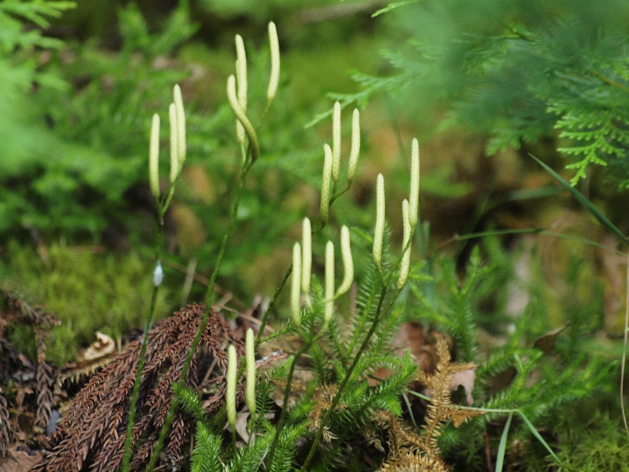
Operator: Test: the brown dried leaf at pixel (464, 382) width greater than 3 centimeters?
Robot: No
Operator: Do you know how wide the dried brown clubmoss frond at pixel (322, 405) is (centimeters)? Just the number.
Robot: 1.1
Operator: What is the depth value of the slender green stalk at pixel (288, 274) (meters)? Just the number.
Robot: 0.310
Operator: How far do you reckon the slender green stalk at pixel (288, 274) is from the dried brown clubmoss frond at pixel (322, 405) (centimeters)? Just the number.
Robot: 7.0
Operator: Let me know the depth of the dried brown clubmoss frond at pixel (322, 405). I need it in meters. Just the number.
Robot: 0.340
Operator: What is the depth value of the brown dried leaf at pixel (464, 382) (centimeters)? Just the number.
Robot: 37.7
